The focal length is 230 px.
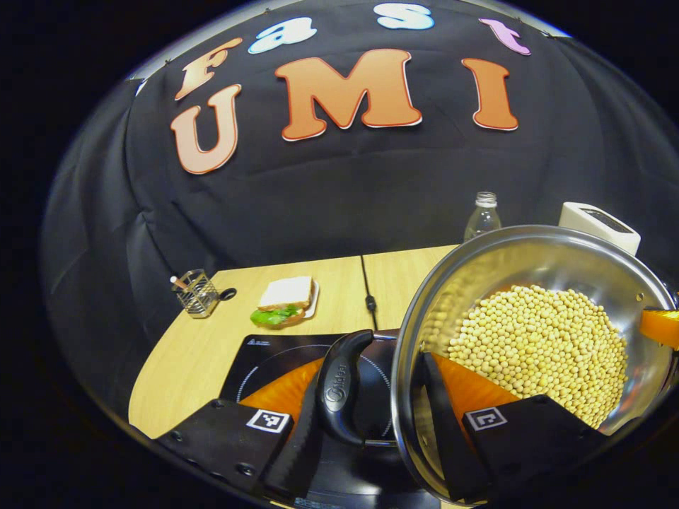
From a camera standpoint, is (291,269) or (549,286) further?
(291,269)

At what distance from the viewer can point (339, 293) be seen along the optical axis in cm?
50.2

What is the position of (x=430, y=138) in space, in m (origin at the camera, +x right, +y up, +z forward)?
(0.209, 0.325, 0.453)

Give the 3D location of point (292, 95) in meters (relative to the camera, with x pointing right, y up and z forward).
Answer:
(-0.139, 0.446, 0.422)

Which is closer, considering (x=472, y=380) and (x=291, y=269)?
(x=472, y=380)

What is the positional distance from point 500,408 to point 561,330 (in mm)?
155

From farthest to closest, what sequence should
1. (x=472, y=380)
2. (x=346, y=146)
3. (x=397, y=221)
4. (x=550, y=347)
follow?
1. (x=397, y=221)
2. (x=346, y=146)
3. (x=550, y=347)
4. (x=472, y=380)

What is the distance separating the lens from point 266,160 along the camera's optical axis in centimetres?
53.4

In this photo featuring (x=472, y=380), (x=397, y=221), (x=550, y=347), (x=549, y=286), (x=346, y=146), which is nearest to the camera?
(x=472, y=380)

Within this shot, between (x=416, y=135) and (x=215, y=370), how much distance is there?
728mm

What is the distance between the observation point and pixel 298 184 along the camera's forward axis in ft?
1.867

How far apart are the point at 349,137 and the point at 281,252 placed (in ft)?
1.452

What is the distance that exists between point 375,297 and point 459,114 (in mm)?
547

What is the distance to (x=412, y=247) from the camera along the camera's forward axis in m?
0.646

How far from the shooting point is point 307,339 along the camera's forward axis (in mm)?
335

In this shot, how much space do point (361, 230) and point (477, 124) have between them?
1.538 ft

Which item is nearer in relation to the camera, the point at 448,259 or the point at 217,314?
the point at 448,259

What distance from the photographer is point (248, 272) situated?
69.9cm

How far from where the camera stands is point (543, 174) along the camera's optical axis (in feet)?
1.371

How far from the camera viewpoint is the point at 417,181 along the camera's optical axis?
52.6 centimetres

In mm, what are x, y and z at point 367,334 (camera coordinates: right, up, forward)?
(16, -58, 134)

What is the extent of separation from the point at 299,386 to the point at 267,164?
0.589 meters

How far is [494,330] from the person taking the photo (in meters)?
0.148
